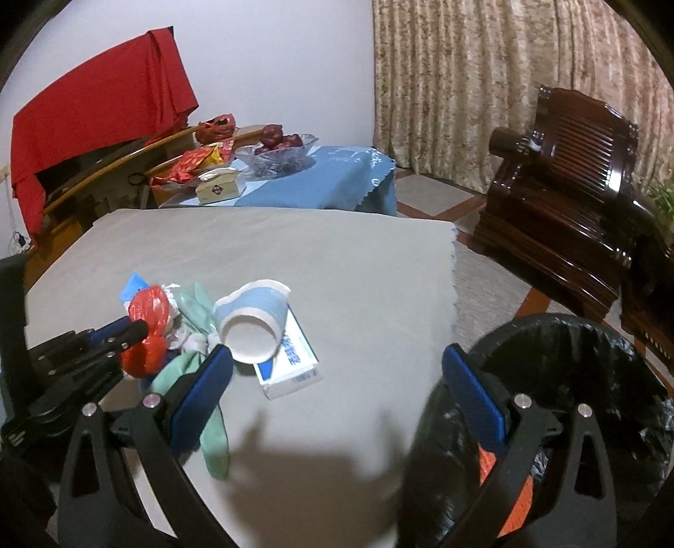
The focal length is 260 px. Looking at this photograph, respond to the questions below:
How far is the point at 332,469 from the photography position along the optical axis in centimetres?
16.5

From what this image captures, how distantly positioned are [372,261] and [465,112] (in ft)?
6.247

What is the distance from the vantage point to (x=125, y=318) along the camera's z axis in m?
0.183

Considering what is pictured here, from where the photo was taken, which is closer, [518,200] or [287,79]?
[518,200]

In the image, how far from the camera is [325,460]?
0.562 ft

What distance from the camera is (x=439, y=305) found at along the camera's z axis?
0.971ft

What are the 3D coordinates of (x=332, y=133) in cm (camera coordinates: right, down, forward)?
(-5.0, -125.7, 201.5)

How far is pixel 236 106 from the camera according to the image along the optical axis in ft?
4.623

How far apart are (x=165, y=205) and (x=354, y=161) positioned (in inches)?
24.47

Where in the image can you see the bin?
(590,337)

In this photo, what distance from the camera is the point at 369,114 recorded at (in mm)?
2118

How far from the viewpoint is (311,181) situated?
64.4cm

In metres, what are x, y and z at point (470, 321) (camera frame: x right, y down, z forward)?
(0.487, 0.163, 0.855)

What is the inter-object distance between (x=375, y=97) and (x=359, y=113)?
0.849 feet

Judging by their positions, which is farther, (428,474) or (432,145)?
(432,145)

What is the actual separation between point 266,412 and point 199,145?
5.720ft

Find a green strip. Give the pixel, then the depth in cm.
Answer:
(210, 434), 17.4 cm

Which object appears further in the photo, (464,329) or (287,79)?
(287,79)

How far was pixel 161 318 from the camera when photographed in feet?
0.666
